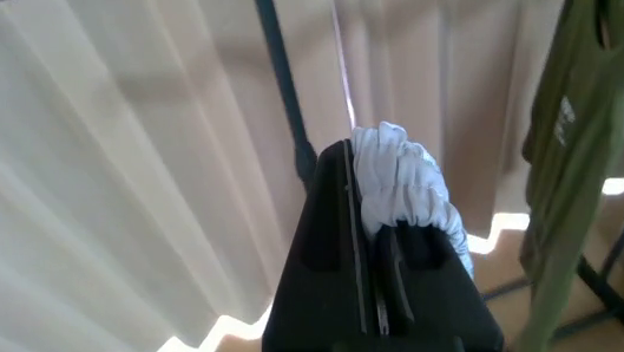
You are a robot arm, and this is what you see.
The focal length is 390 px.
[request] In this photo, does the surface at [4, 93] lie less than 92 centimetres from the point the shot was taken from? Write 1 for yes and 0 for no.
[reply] 1
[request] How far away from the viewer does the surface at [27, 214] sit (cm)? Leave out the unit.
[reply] 74.9
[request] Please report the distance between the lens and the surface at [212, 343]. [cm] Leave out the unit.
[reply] 120.7
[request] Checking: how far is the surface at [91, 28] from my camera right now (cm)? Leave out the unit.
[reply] 57.6
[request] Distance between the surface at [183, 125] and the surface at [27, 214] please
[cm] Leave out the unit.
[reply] 34.9
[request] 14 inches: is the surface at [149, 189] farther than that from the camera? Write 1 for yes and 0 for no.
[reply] 1
